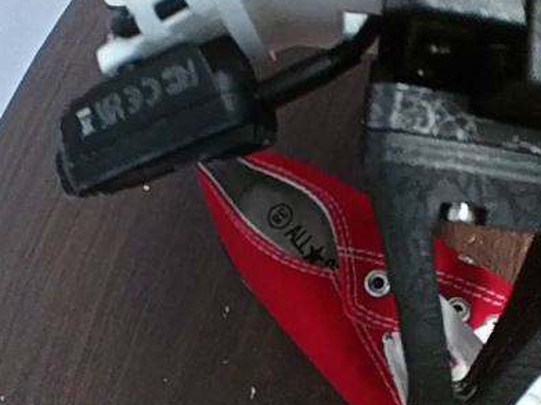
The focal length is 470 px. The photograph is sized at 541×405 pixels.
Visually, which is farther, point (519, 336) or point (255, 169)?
point (255, 169)

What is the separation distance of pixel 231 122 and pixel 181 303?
0.638 ft

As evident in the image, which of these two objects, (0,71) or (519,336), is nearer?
(519,336)

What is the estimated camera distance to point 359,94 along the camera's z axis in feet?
0.89

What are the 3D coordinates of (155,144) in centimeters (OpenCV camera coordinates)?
(-2.3, -1.2, 9.1)

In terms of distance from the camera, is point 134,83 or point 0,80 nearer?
point 134,83

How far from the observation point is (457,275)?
0.16m

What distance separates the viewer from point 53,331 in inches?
11.75

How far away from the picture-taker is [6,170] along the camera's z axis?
1.369 feet

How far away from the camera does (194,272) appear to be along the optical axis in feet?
0.87

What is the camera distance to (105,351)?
0.886 feet

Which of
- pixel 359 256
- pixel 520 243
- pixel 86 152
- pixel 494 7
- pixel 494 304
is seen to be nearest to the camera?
pixel 494 7

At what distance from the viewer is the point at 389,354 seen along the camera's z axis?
0.513ft

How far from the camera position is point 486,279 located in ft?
0.51

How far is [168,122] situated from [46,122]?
38.6cm

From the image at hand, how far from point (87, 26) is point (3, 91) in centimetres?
13.7

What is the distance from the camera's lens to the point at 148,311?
0.880 ft

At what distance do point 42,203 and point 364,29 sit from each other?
352 millimetres

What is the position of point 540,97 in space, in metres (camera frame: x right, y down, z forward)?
(0.038, -0.015, 0.057)

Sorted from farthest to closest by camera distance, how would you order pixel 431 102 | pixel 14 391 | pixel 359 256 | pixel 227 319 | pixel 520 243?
1. pixel 14 391
2. pixel 227 319
3. pixel 520 243
4. pixel 359 256
5. pixel 431 102

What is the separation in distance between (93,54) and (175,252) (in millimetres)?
262

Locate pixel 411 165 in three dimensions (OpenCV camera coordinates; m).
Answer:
(0.024, -0.007, 0.077)

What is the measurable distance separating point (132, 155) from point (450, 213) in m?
0.06
